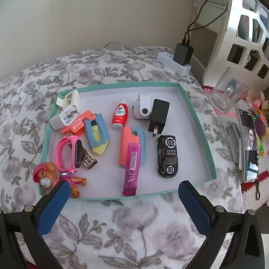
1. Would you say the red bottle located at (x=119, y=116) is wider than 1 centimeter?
Yes.
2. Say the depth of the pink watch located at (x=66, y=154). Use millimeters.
229 millimeters.
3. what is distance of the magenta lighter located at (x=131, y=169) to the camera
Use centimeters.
18.4 centimeters.
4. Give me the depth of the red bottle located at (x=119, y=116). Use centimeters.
23.8 centimeters.
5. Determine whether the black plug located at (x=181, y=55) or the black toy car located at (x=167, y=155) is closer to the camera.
The black toy car.
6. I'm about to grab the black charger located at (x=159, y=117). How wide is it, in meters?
0.028 meters.
